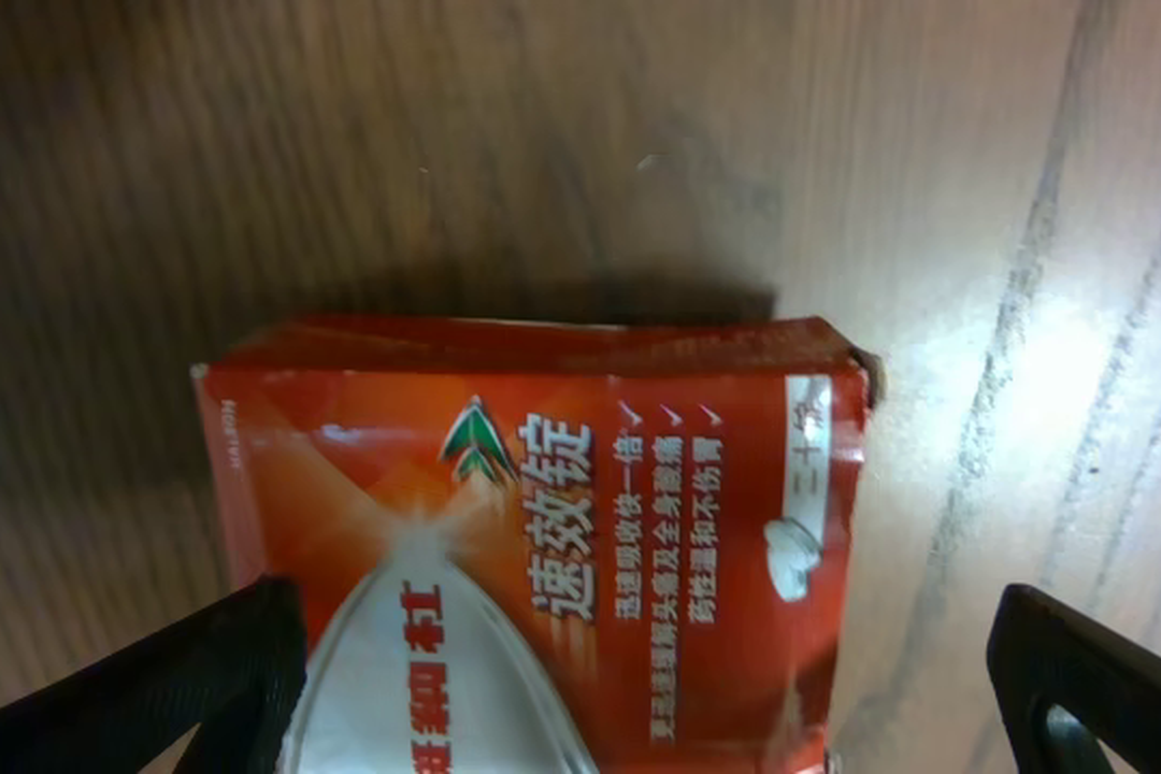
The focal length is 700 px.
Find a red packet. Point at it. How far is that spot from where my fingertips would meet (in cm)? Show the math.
Where the fingertips would meet: pixel (643, 640), depth ≈ 9.5 cm
Red packet: pixel (545, 497), depth ≈ 9.0 cm
Ahead = object depth − fingertip depth = 9.0 − 9.5 = -0.5 cm
Right of the fingertips ≈ -1.3 cm
Down from the fingertips ≈ -2.0 cm
Total distance = √(ahead² + right² + down²) = √((-0.5)² + (-1.3)² + (-2.0)²) = 2.4 cm
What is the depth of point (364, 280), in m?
0.115
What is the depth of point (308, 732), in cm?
10.1
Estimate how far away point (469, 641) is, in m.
0.096
